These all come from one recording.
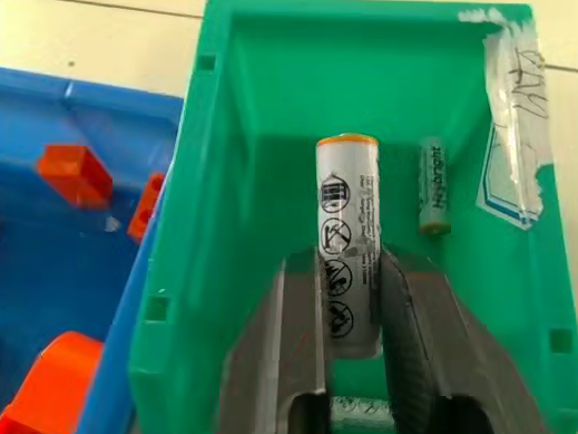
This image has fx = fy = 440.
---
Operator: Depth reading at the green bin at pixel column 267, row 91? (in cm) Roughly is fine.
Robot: ~20 cm
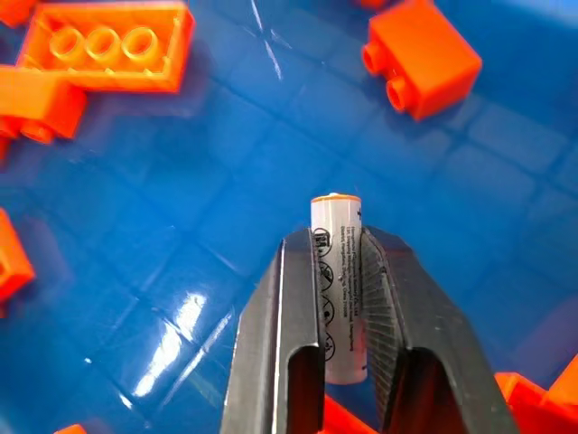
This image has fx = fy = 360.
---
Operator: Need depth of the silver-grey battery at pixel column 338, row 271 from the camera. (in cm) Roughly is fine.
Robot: ~9 cm
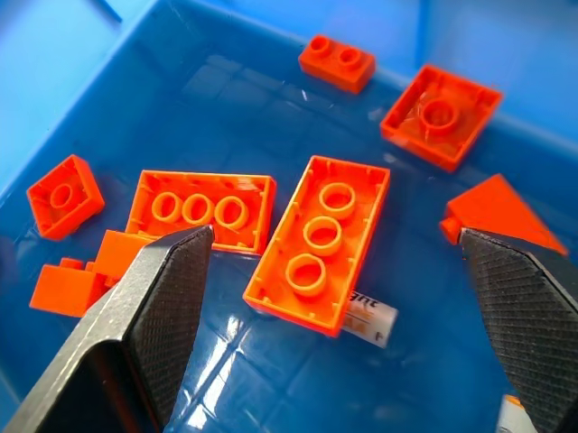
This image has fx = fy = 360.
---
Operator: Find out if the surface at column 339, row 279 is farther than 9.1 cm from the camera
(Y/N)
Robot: Y
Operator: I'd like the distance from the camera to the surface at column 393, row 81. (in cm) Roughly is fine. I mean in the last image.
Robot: ~16 cm
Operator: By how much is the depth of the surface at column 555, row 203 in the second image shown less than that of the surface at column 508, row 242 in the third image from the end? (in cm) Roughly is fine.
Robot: 3 cm
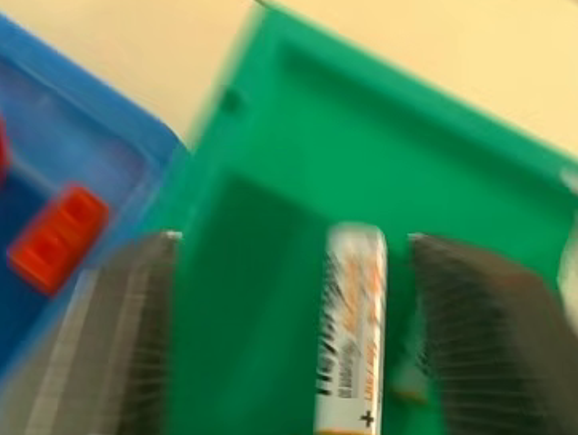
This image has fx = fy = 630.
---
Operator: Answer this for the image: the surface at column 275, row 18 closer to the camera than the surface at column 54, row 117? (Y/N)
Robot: Y
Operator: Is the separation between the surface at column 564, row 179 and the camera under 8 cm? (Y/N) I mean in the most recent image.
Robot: N
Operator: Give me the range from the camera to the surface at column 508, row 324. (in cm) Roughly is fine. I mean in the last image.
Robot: ~7 cm
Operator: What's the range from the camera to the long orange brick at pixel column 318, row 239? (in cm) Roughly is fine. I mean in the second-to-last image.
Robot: ~13 cm
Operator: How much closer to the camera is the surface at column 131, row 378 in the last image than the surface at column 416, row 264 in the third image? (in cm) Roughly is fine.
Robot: 6 cm
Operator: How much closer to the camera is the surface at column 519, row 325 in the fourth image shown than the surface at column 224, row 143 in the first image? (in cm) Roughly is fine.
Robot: 9 cm
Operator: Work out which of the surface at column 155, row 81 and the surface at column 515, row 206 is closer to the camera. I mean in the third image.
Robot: The surface at column 515, row 206
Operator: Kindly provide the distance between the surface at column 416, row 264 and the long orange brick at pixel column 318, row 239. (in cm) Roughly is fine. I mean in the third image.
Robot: ~4 cm
